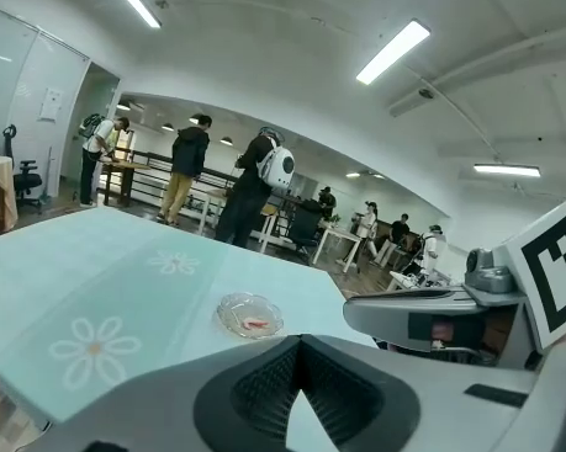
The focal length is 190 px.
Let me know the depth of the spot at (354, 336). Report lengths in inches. 18.0 in from the camera.
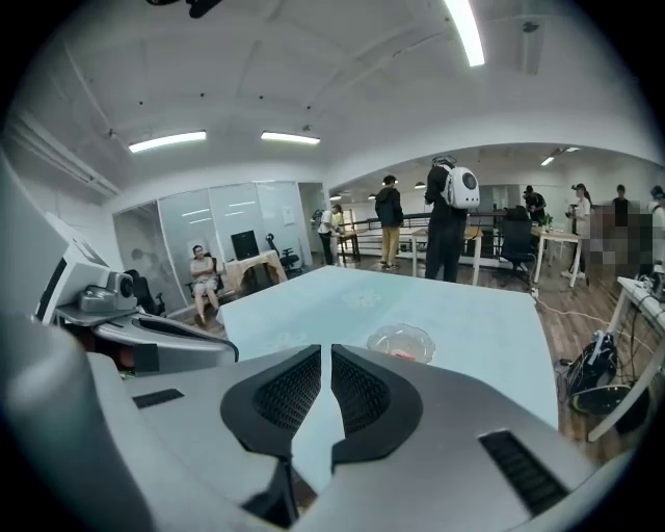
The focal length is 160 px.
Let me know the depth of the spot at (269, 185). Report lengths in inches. 126.9 in from the camera.
